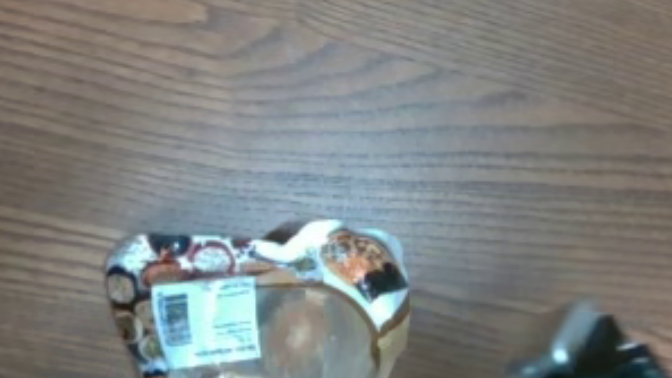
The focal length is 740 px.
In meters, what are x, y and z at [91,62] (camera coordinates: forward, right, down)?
(0.367, -0.122, -0.063)

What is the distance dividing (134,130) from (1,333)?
0.116 m

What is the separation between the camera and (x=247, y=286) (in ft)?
1.189

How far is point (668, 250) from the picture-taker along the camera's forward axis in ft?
1.457

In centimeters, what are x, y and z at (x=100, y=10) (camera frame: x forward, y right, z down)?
(37.1, -11.8, -9.0)

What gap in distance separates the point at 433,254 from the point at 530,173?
0.252ft

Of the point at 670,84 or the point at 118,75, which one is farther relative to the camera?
the point at 670,84

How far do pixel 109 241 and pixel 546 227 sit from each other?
0.791 ft

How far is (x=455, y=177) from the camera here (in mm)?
412

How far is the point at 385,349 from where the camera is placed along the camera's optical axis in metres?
0.391

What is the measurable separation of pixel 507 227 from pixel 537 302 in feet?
0.150

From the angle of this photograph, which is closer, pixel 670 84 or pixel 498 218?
pixel 498 218

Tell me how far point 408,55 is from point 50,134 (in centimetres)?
19.3

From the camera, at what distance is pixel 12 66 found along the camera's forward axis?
357mm

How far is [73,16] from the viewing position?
367 mm

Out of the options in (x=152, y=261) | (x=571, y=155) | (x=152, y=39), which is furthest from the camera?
(x=571, y=155)

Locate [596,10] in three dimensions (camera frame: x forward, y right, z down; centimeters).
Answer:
(44.8, 15.7, -10.8)

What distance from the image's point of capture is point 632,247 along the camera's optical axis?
1.436ft

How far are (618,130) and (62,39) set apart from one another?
1.042 feet

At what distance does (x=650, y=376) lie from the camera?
25.7 centimetres

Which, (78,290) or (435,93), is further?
(435,93)

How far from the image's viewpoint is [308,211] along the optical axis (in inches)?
15.26

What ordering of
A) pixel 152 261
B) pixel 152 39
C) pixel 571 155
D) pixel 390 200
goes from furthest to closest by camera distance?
pixel 571 155 → pixel 390 200 → pixel 152 39 → pixel 152 261
